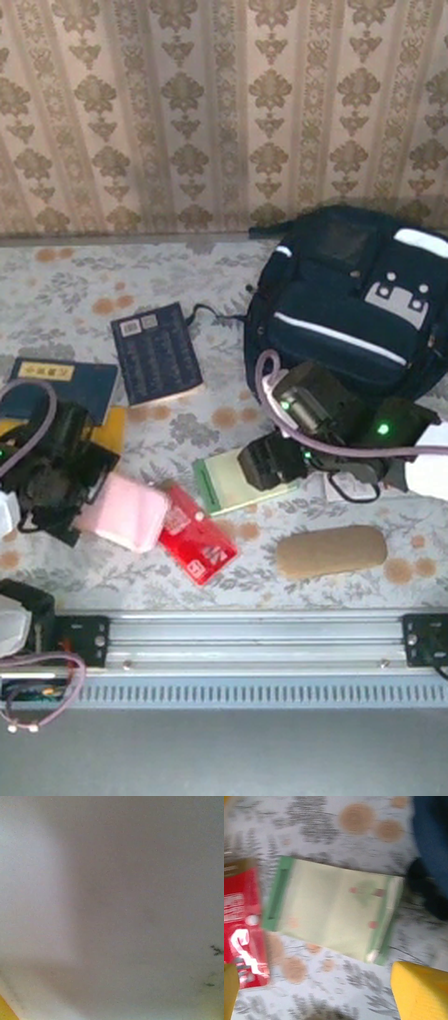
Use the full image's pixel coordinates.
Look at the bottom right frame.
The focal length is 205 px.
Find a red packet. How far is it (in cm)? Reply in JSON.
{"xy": [238, 926], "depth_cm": 25.6}
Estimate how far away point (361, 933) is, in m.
0.208
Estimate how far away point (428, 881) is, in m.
0.206
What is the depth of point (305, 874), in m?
0.238
